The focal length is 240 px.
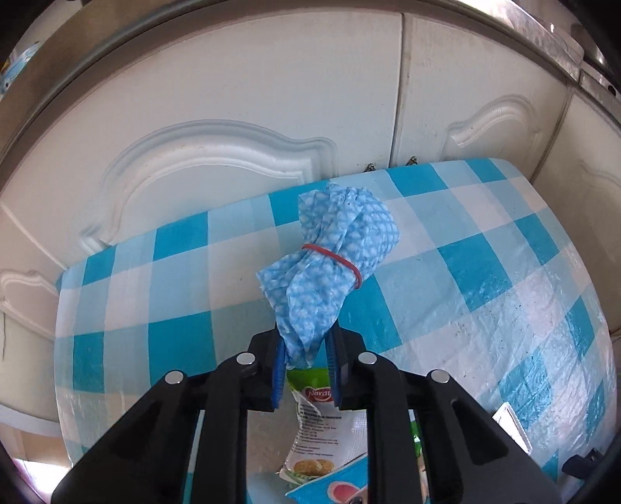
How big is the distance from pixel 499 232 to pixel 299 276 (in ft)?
0.64

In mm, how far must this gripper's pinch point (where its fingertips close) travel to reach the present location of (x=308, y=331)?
36

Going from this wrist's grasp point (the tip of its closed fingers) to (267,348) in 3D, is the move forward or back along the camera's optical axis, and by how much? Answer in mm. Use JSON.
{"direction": "back", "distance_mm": 45}

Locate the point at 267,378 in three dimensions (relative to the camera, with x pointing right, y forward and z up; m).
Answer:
(-0.013, 0.072, -0.042)

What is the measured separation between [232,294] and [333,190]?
96 mm

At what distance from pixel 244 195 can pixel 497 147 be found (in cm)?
34.2

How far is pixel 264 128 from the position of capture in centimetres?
16.2

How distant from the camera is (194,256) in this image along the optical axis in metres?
0.18

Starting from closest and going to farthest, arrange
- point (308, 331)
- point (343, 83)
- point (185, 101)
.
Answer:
1. point (308, 331)
2. point (185, 101)
3. point (343, 83)

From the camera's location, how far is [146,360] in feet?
0.43

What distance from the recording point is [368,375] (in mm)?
71

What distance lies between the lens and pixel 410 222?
0.18m

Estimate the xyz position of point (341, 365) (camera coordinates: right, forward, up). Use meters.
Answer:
(0.012, 0.075, -0.039)

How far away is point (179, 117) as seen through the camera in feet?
0.43

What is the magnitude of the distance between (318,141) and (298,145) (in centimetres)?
1.7

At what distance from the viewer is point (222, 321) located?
0.480 ft

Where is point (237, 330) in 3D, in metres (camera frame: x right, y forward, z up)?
(-0.044, 0.142, -0.050)

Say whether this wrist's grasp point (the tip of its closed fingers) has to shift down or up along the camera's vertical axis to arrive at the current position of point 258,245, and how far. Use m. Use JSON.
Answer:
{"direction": "up", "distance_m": 0.041}

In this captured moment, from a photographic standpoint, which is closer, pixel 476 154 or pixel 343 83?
pixel 343 83

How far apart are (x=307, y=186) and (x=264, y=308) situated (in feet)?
0.38

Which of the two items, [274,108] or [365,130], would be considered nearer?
[274,108]

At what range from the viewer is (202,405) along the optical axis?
6.3 centimetres

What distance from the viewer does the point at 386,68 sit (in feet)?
0.45

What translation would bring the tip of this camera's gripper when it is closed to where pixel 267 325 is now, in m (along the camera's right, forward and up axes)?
(-0.024, 0.013, -0.010)

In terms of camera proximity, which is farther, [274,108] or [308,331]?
[274,108]

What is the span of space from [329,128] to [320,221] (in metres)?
0.11

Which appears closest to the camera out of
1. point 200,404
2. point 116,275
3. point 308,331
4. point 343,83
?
point 200,404
